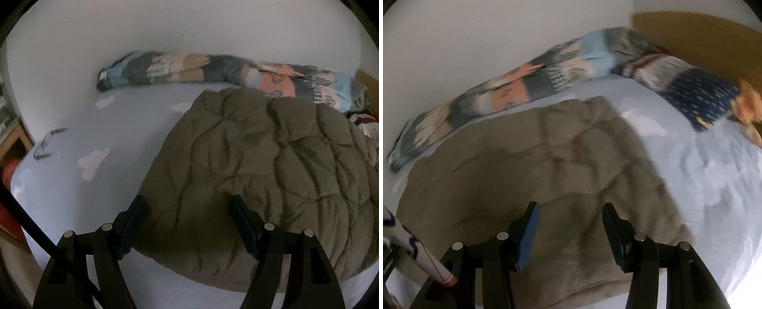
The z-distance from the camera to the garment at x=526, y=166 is 0.186 meters.
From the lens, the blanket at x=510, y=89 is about 0.616 meters away.
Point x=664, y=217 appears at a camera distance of 0.130 meters.
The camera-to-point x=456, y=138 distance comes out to 0.223 meters.
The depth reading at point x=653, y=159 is 0.286 meters.
